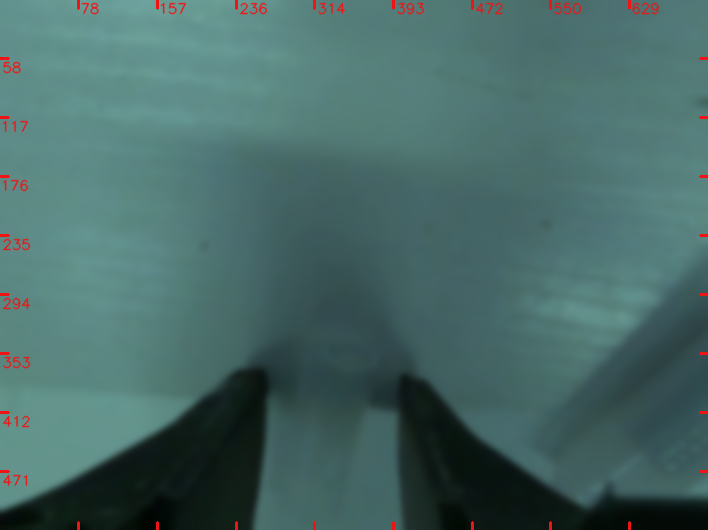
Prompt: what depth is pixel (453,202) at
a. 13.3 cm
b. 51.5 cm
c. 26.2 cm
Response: a.

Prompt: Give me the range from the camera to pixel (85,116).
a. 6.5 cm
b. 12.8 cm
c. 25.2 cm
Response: b.

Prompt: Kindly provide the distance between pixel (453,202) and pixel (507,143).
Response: 1.4 cm

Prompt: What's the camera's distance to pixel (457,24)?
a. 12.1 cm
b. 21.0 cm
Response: a.

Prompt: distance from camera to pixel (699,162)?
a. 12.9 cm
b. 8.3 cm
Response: a.

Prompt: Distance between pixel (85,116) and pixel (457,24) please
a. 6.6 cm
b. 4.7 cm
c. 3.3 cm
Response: a.

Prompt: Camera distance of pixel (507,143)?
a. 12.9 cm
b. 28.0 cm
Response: a.

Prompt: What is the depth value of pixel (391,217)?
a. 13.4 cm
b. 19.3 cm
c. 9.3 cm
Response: a.

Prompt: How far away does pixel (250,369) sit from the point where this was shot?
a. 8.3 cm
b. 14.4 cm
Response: b.

